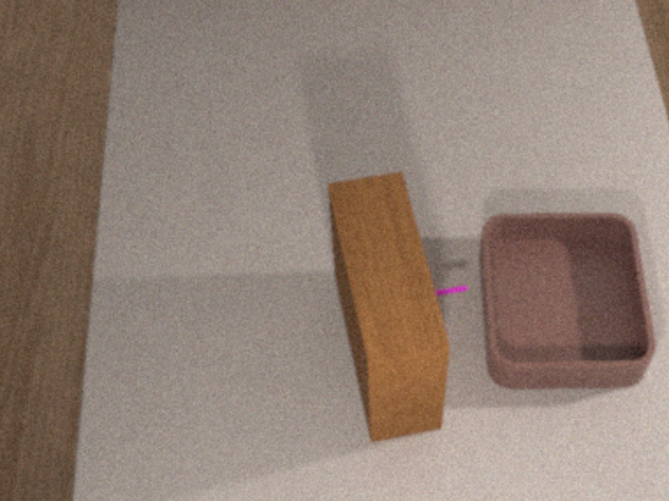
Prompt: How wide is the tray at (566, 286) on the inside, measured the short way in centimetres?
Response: 14.7

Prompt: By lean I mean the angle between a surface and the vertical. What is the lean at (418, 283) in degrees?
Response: 90

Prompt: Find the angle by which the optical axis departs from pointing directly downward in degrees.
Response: 35

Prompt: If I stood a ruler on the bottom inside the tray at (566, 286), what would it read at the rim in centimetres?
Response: 3.9

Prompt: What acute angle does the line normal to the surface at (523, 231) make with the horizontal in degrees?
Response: 2

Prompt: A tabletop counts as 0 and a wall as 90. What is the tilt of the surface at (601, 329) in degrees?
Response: 0

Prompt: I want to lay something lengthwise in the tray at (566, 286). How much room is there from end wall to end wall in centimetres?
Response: 16.9

